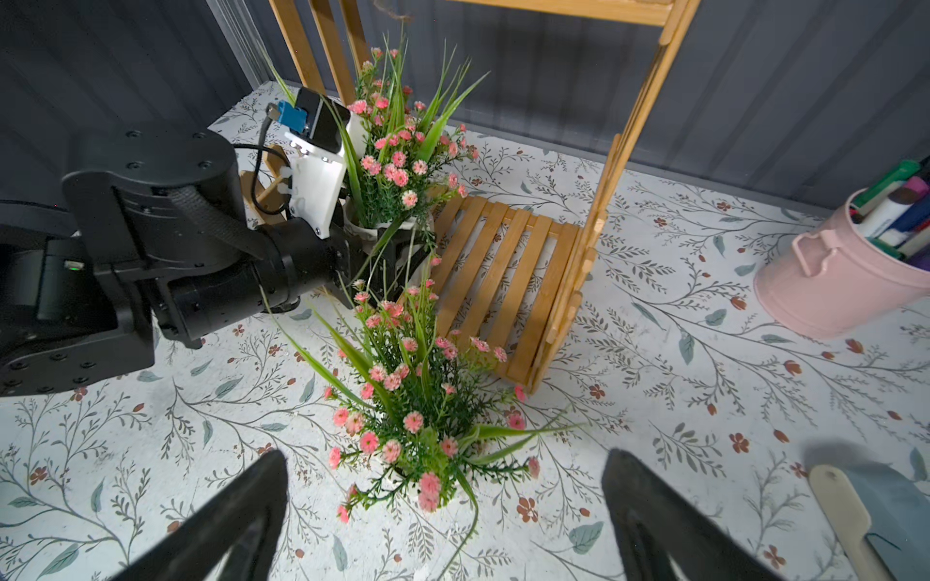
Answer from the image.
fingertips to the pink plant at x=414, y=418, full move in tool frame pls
2.2 centimetres to the left, 5.0 centimetres down, 6.5 centimetres forward
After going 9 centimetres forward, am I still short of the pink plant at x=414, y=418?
no
